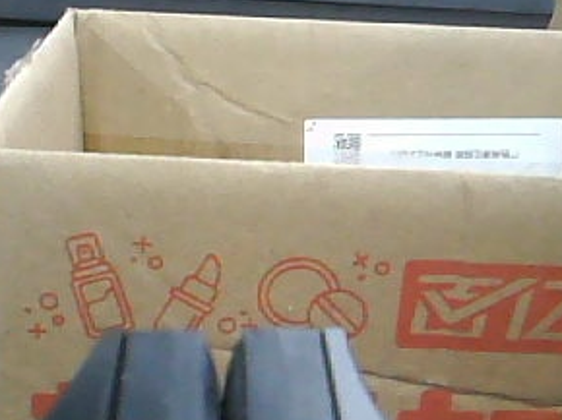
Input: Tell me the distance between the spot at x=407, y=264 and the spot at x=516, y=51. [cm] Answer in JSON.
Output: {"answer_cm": 17.5}
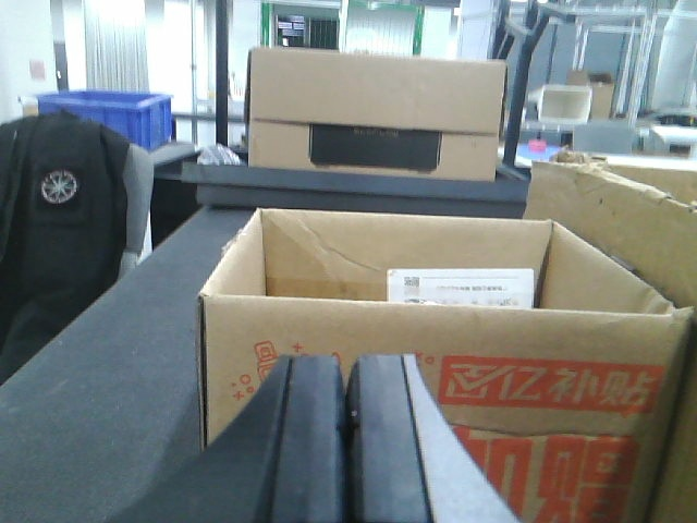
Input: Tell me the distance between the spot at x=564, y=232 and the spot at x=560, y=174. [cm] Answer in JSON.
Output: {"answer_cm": 6.1}
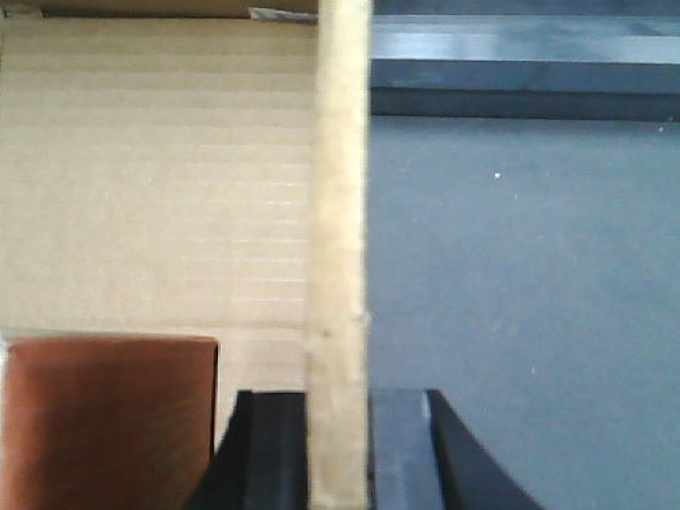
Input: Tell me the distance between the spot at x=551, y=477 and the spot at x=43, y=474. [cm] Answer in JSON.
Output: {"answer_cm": 48.5}
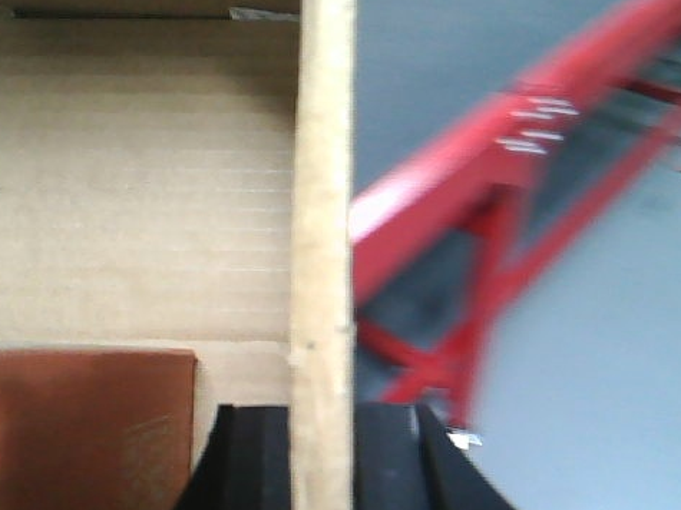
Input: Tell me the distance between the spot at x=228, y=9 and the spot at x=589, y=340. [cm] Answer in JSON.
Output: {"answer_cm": 121.4}
